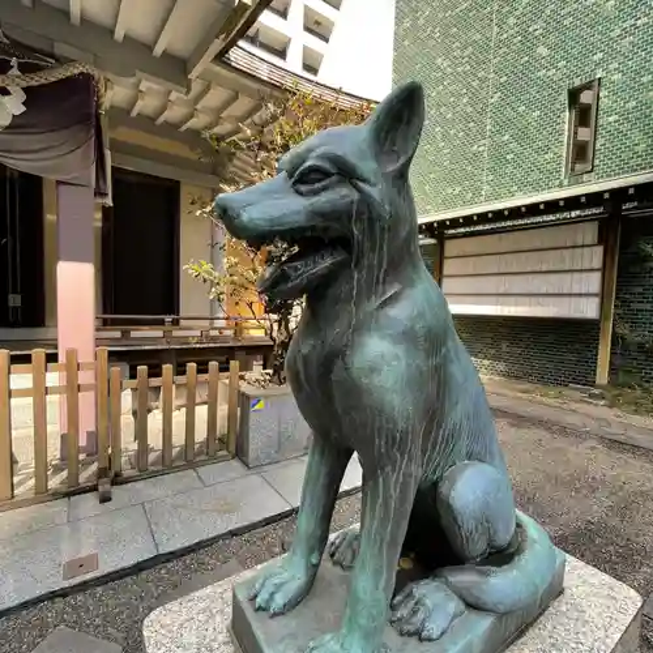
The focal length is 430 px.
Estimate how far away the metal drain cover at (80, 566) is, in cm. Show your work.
Opposite edges: (62, 572), (98, 560)
Actual size ~ 23.5 cm
Apparent size = sqrt((98 - 62)**2 + (572 - 560)**2) = 38 px
Depth = focal length * actual size / apparent size = 430 * 23.5 / 38 = 265.9 cm
